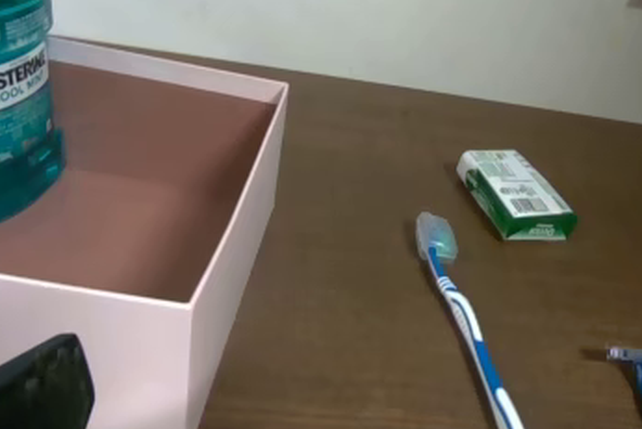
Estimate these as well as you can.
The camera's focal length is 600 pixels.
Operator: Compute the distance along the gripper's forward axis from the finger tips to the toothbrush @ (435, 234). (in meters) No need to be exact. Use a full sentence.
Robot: Counting only the direction the gripper points, the toothbrush @ (435, 234) is ahead of the jaw tips by 0.26 m.
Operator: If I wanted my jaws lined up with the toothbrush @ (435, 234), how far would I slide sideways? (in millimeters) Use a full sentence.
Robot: To line the gripper up with the toothbrush @ (435, 234), it needs to move 35 mm to the right.
